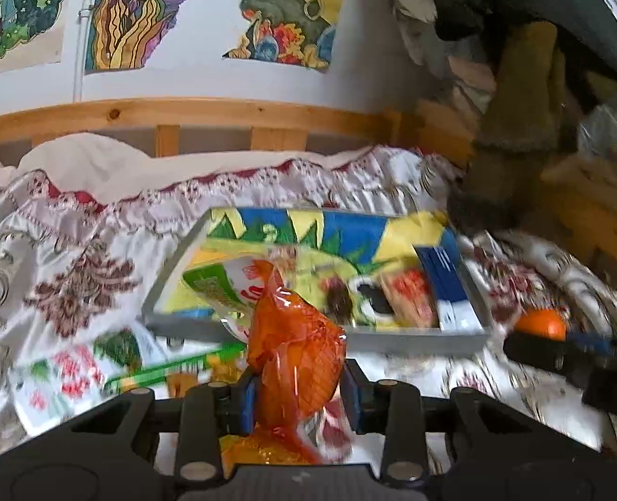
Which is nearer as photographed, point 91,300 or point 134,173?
point 91,300

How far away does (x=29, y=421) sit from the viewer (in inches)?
7.40

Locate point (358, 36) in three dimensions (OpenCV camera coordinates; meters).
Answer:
(0.118, -0.507, 0.714)

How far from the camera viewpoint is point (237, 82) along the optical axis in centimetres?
68.1

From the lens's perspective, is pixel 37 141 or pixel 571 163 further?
pixel 37 141

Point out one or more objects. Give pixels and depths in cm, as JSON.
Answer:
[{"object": "green-edged packet", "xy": [176, 367], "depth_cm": 28.5}, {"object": "shiny white bedspread", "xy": [14, 248], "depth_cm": 34.9}, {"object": "orange cellophane snack packet", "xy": [294, 348], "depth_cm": 11.9}, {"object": "wooden rail", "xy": [185, 115], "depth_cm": 61.8}]

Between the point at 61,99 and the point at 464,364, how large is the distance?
0.820 m

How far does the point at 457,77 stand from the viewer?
554mm

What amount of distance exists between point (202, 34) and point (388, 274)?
1.967 feet

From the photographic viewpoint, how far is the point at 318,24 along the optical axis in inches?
26.52

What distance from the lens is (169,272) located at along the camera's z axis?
0.396 meters

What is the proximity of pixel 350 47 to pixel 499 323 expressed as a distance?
669mm

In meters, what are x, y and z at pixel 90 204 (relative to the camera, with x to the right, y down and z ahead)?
(-0.336, -0.078, 0.467)

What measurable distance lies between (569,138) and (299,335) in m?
0.583

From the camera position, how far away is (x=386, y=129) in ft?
2.595

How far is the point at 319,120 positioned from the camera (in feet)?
2.370

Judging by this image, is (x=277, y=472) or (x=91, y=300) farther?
(x=91, y=300)

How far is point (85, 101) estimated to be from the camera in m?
0.566
